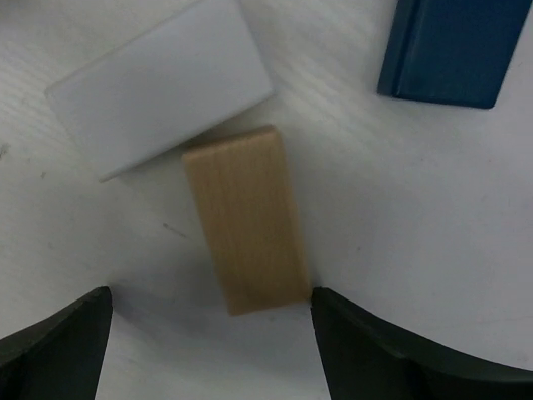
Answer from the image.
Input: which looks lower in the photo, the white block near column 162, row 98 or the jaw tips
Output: In the photo, the jaw tips appear lower than the white block near column 162, row 98.
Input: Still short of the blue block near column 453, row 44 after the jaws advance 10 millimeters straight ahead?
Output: yes
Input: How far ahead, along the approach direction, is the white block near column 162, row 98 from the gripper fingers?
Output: 16 millimeters.
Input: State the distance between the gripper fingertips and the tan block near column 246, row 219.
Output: Roughly 36 millimeters.
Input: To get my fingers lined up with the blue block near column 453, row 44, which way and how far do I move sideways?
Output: Probably 62 millimeters to the right.
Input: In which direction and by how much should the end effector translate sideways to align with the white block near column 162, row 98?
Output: I'd say 14 millimeters to the left.
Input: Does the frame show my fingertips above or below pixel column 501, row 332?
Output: In the frame, the fingertips are above pixel column 501, row 332.
